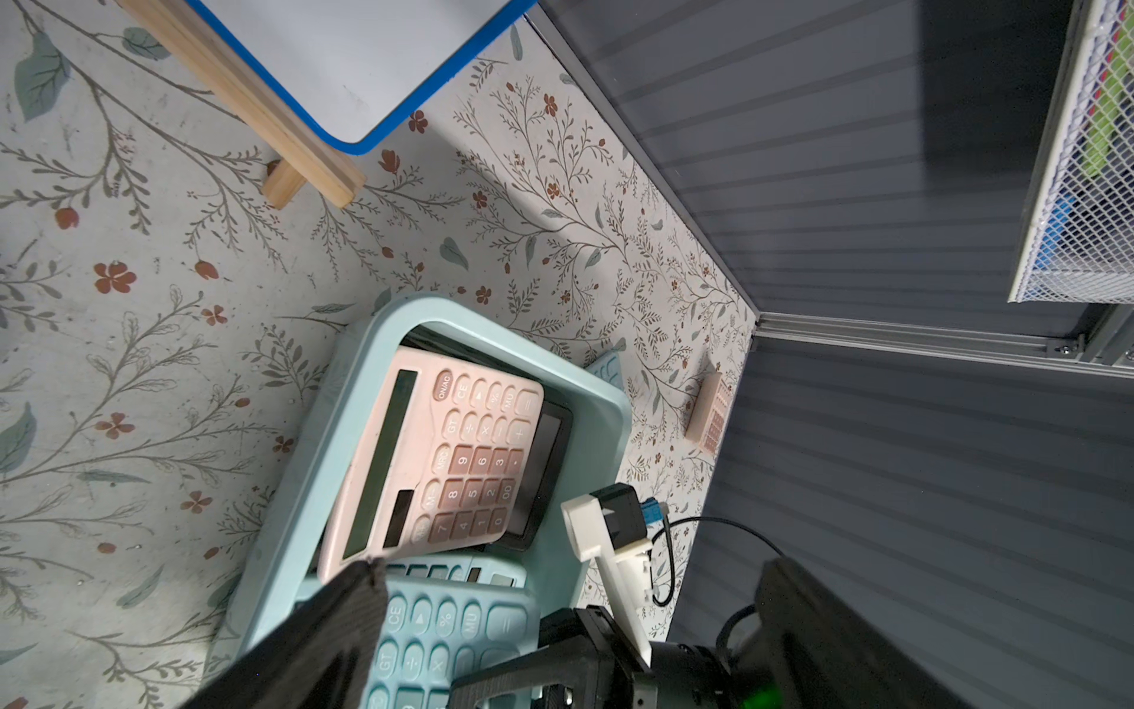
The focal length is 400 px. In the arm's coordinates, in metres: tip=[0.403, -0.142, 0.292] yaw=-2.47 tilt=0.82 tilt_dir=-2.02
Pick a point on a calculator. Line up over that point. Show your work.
Calculator: pixel (427, 493)
Spot straight below the gripper: (366, 432)
Gap right in the image ≈ 0.038 m
Gap up in the image ≈ -0.050 m
Image right, in the arm's axes = (cos(yaw), sin(yaw)) = (cos(-2.47), sin(-2.47)) = (-0.783, -0.622)
Image up, in the arm's axes = (-sin(yaw), cos(yaw)) = (0.622, -0.783)
Move = gap right × image right + gap up × image up = 0.038 × (-0.783, -0.622) + (-0.050) × (0.622, -0.783) = (-0.061, 0.016) m
New position = tip + move = (0.403, -0.142) + (-0.061, 0.016) = (0.342, -0.126) m
Distance to move = √((-0.061)² + 0.016²) = 0.063 m
Already lined up (within 0.02 m)? 0.063 ≥ 0.02, so no
